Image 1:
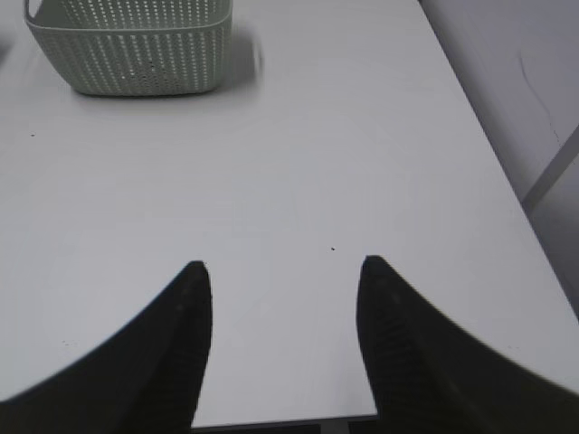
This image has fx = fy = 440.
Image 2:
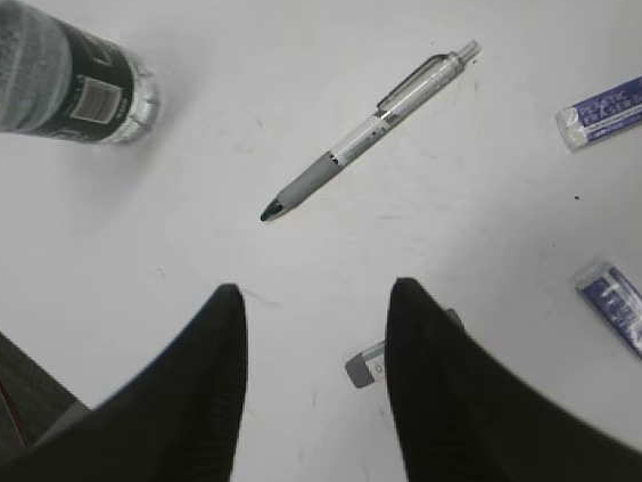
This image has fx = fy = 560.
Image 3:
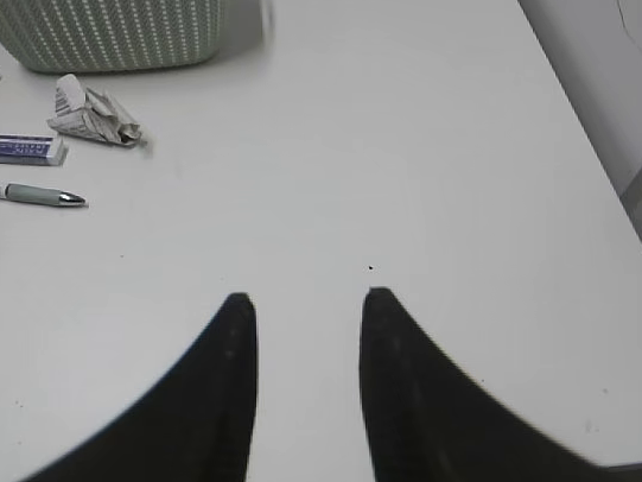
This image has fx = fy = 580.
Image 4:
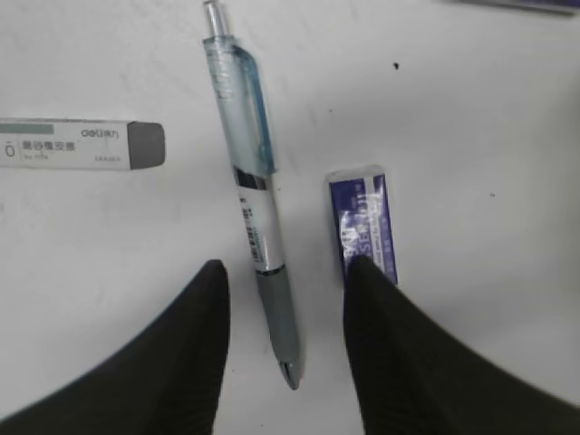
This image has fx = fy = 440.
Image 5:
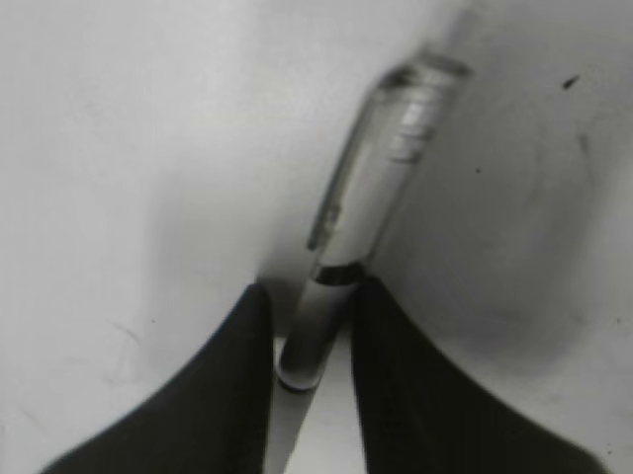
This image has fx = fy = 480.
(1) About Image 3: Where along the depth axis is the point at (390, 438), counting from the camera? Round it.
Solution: about 4 inches
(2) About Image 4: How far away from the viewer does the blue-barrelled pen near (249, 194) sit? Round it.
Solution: about 6 inches
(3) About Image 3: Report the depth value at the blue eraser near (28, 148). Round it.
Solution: about 17 inches
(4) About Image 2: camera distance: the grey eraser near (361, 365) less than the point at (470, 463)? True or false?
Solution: false
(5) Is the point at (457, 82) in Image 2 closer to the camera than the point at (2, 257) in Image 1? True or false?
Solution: true
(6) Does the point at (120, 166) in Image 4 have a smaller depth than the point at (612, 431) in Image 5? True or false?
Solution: false
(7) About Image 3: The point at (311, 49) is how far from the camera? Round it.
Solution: about 20 inches
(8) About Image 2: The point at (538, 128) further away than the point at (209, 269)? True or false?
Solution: false
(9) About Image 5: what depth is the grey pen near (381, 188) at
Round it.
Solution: about 4 inches
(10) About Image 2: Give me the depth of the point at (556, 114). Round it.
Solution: about 11 inches
